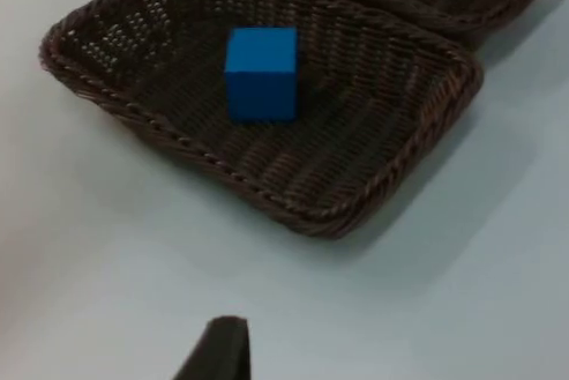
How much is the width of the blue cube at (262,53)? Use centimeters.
roughly 5.0cm

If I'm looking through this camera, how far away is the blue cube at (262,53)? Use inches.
roughly 20.0in

